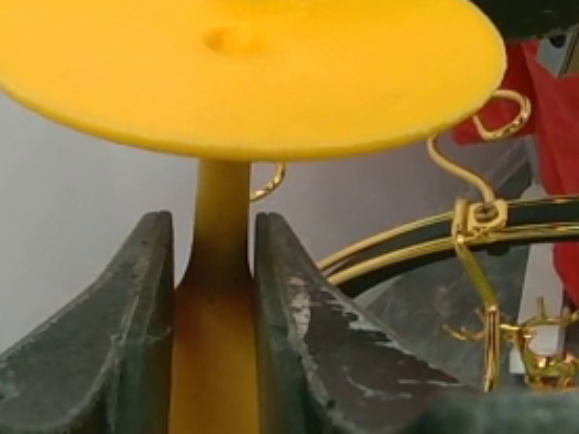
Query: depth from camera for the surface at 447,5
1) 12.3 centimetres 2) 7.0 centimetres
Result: 1)
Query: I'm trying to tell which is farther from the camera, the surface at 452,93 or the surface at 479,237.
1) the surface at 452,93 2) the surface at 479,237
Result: 2)
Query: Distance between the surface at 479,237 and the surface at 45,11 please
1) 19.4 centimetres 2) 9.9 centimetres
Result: 1)
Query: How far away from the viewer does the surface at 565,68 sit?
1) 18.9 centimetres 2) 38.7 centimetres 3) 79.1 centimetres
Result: 1)
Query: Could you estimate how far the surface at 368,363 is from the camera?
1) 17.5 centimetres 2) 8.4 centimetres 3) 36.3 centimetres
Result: 2)
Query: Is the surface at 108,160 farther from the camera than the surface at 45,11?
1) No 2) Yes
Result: 2)
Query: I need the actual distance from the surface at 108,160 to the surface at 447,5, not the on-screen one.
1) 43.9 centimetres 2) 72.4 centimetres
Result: 1)
